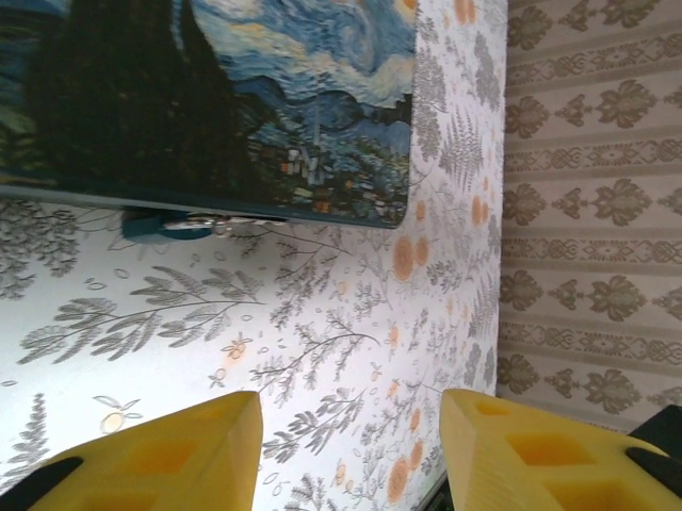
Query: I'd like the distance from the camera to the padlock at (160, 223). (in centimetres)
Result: 14.5 cm
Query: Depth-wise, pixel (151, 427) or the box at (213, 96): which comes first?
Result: pixel (151, 427)
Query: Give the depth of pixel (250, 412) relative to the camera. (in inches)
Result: 3.3 in
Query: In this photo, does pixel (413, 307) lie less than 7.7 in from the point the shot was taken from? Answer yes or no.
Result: no
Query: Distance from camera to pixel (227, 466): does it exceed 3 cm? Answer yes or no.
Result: yes
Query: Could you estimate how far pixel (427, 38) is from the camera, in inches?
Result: 15.3 in
